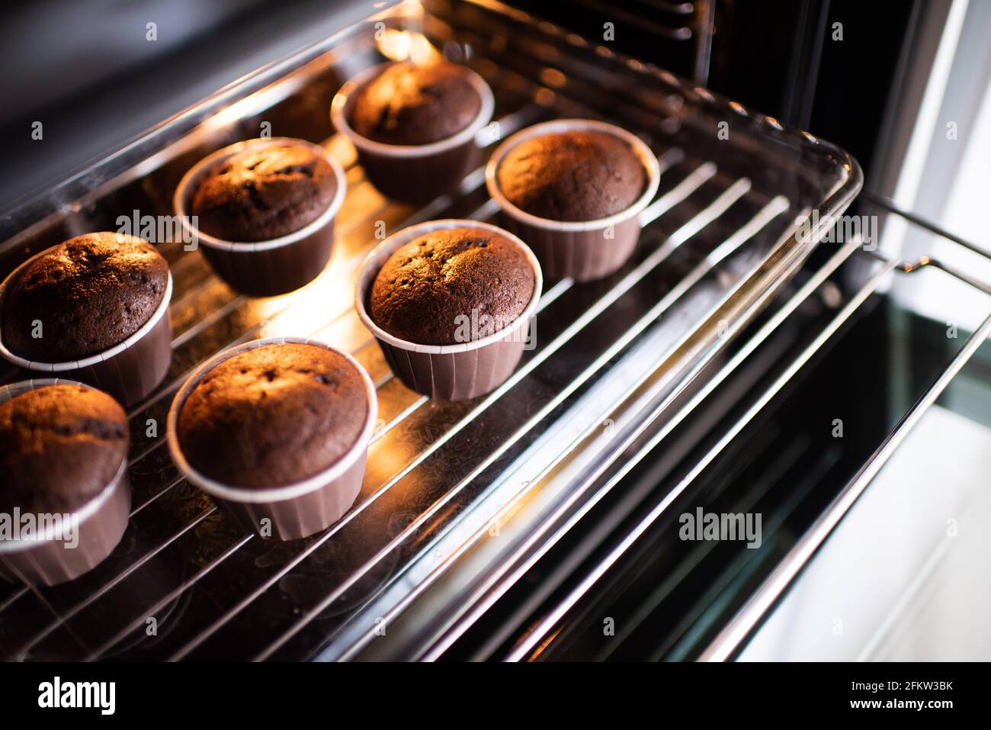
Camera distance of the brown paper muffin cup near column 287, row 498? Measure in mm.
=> 434 millimeters, roughly.
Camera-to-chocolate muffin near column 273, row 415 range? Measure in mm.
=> Roughly 435 millimeters.
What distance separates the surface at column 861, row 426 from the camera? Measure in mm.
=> I'd estimate 508 millimeters.
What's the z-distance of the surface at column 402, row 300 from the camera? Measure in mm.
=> That's 481 millimeters.
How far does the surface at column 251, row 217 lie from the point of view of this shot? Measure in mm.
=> The camera is 511 millimeters from the surface at column 251, row 217.
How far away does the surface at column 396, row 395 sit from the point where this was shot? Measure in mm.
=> 506 millimeters.
